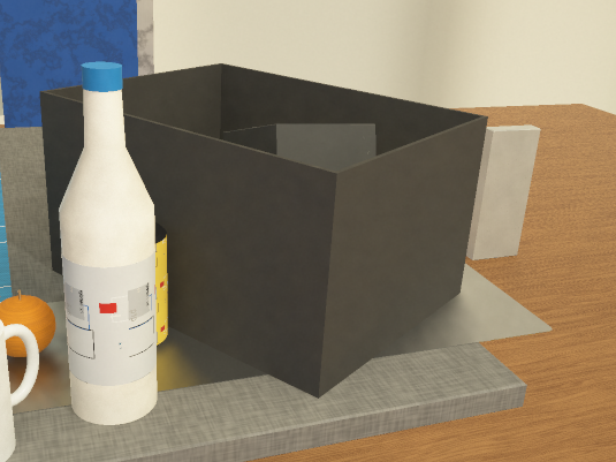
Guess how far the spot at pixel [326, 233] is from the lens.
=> 65.0 centimeters
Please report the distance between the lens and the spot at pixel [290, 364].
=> 71.9 centimeters
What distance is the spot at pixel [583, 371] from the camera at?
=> 254.0 centimeters
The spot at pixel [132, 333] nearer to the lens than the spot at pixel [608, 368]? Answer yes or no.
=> Yes
